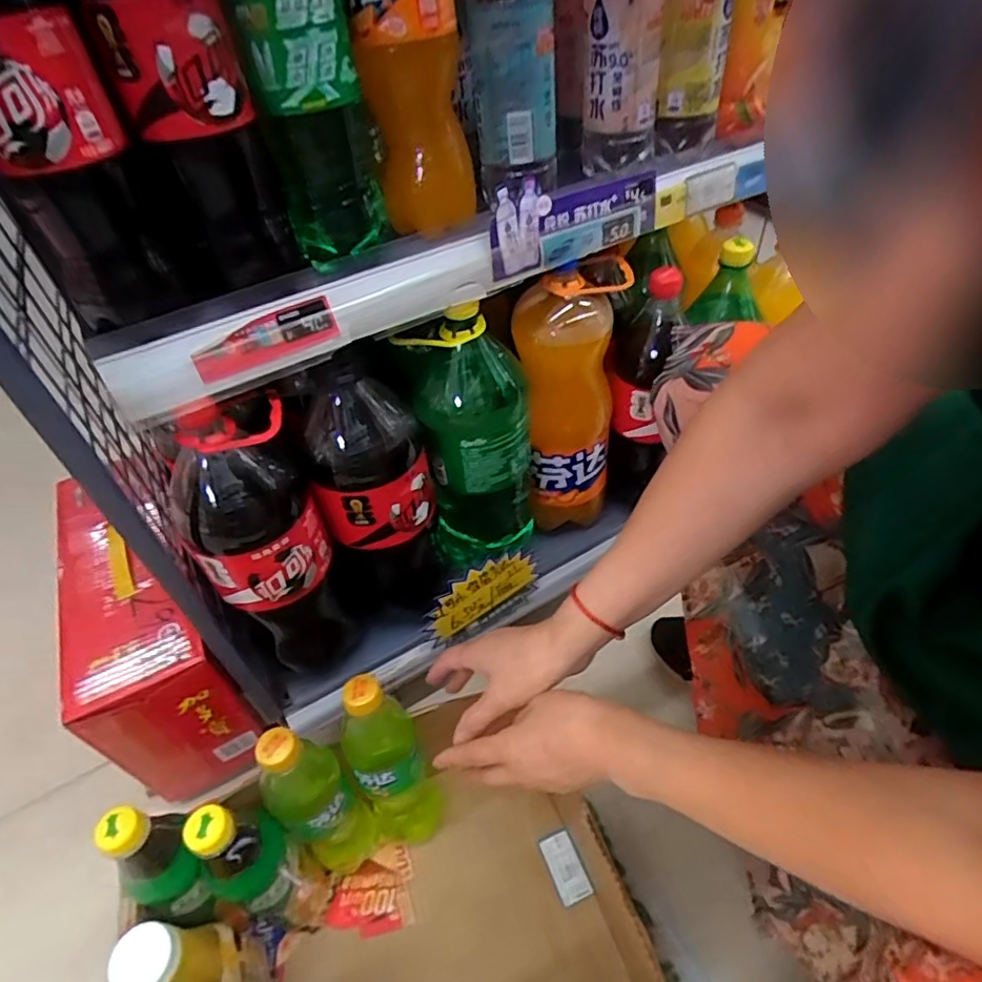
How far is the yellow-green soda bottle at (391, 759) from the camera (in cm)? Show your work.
Endpoints: (356, 676), (418, 843)
Physical span ≈ 16.2 cm
Span in the image = √((418 − 356)² + (843 − 676)²) = 178 px
Focal length ≈ 620 px
Depth = focal length × physical span ÷ span in the image = 620 × 16.2 ÷ 178 = 56.4 cm
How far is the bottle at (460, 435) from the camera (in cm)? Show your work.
Endpoints: (447, 309), (504, 554)
Physical span ≈ 25.7 cm
Span in the image = √((504 − 447)² + (554 − 309)²) = 252 px
Depth = focal length × physical span ÷ span in the image = 620 × 25.7 ÷ 252 = 63.2 cm
